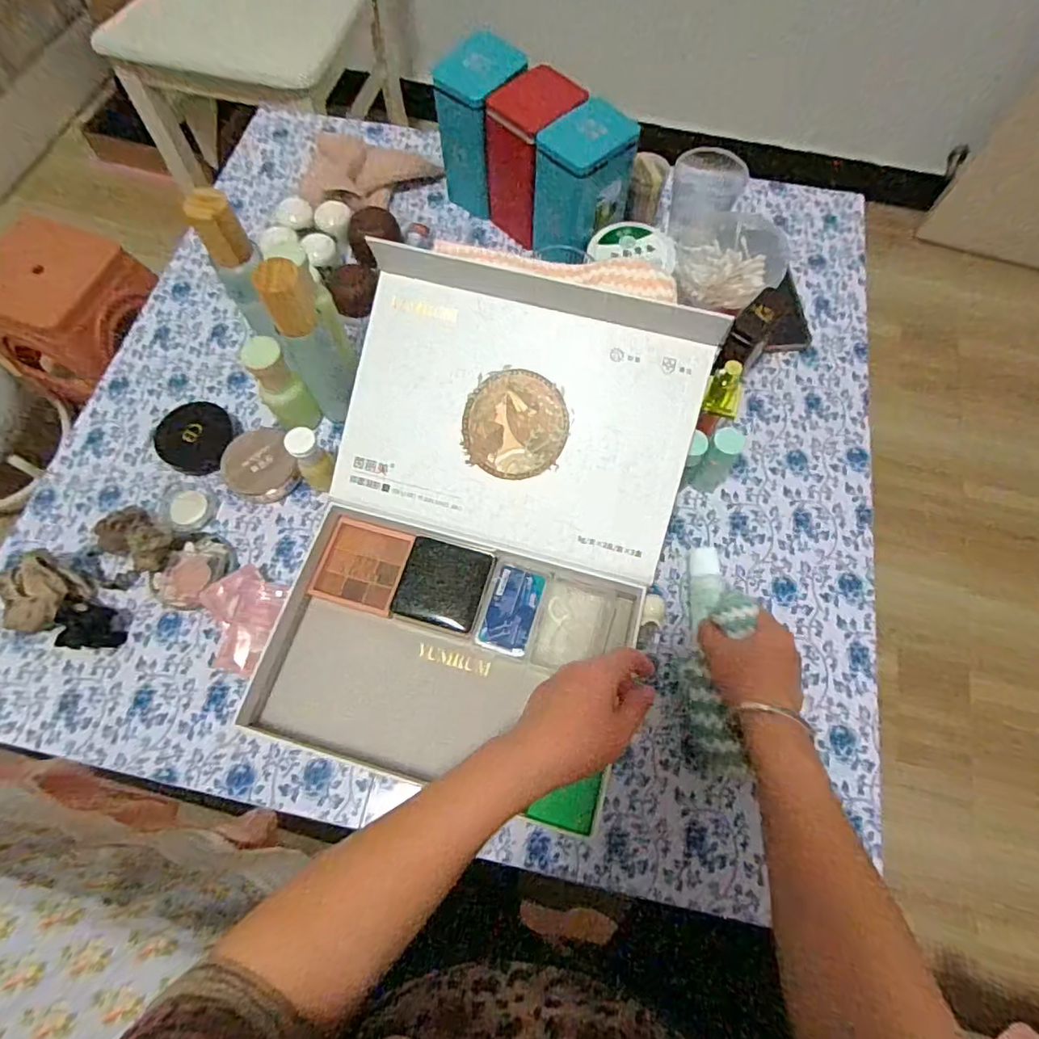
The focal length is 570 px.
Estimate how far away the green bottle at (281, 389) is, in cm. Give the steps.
Edge pixels: (251, 336), (312, 430)
Real span ~ 10.1 cm
Span in pixels = sqrt((312 - 251)**2 + (430 - 336)**2) = 112 px
Distance = focal length * real span / span in pixels = 570 * 10.1 / 112 = 51.4 cm
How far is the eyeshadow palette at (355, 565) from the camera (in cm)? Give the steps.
Edge pixels: (377, 524), (349, 606)
Real span ~ 7.4 cm
Span in pixels = sqrt((377 - 349)**2 + (606 - 524)**2) = 87 px
Distance = focal length * real span / span in pixels = 570 * 7.4 / 87 = 48.5 cm
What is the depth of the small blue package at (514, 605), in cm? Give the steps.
Edge pixels: (524, 569), (498, 652)
Real span ~ 7.1 cm
Span in pixels = sqrt((524 - 498)**2 + (652 - 569)**2) = 87 px
Distance = focal length * real span / span in pixels = 570 * 7.1 / 87 = 46.5 cm
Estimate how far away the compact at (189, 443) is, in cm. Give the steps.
Edge pixels: (152, 435), (236, 435)
Real span ~ 8.1 cm
Span in pixels = 236 - 152 = 84 px
Distance = focal length * real span / span in pixels = 570 * 8.1 / 84 = 55.0 cm
